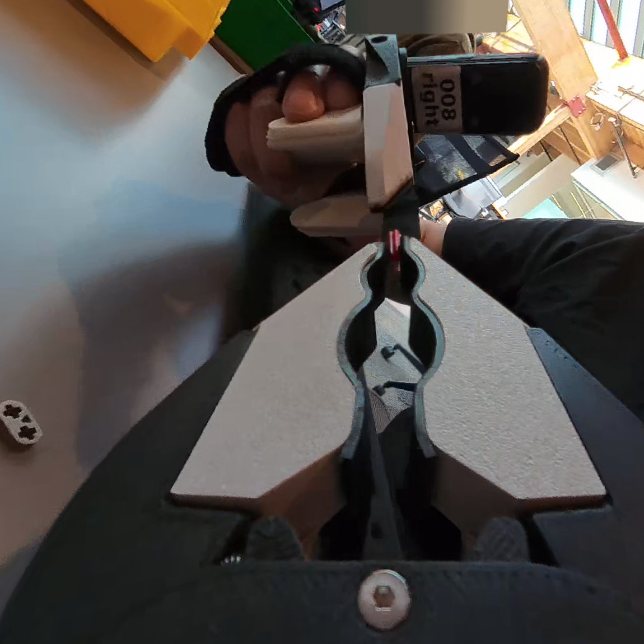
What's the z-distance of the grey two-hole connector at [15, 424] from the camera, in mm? Roughly 160mm.
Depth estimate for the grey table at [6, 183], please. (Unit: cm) 21.8cm, roughly.
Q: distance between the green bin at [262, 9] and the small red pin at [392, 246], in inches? Just about 27.9in.
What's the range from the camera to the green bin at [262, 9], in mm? I'd say 666mm.
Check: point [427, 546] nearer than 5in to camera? No
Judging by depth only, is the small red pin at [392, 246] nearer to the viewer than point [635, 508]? No
